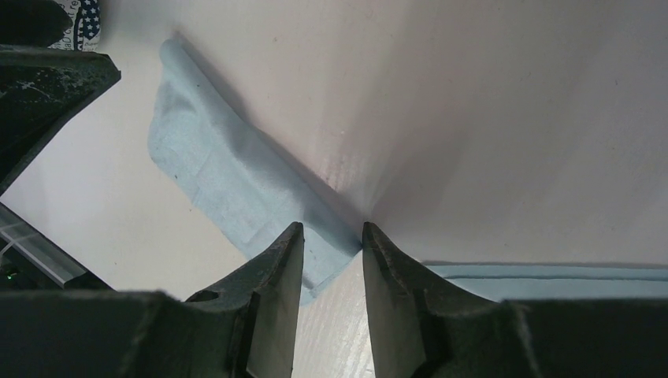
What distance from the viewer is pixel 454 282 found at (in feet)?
0.453

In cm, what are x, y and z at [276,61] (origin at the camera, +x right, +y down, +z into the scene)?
(-2.7, -5.6, 14.7)

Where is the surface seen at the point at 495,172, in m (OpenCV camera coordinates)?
(0.056, -0.006, 0.120)

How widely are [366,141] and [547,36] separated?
0.227 ft

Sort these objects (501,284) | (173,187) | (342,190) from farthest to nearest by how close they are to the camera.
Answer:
(173,187) → (342,190) → (501,284)

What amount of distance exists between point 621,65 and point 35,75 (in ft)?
0.620

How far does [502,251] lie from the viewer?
127 millimetres

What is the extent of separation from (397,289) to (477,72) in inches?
3.12

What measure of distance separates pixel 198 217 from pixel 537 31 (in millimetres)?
188

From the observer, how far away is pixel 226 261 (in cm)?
20.4

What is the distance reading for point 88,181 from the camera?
0.813 feet

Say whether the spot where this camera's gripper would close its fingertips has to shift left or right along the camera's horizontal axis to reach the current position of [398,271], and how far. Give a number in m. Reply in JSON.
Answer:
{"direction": "right", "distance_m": 0.018}

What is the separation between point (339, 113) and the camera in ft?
0.462

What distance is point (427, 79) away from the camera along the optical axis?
12.1 centimetres

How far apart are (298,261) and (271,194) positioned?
2.14 inches

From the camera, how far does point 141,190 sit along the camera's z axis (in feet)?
0.725

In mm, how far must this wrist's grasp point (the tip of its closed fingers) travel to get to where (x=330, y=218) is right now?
10

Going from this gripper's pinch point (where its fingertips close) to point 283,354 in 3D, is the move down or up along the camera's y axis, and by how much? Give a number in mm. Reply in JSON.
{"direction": "down", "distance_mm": 27}

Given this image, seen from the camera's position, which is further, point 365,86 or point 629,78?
point 365,86

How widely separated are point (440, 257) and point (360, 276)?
0.040 meters

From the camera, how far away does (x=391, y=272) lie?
0.293 ft

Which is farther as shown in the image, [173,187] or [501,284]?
[173,187]

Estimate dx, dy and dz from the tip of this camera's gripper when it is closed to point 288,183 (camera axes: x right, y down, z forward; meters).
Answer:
(-0.021, -0.020, 0.013)

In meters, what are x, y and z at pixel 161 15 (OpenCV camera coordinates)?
(-0.089, -0.088, 0.169)

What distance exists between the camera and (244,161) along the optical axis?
0.171m

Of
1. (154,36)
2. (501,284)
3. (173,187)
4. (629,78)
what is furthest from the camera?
(173,187)

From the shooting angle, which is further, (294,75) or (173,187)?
(173,187)
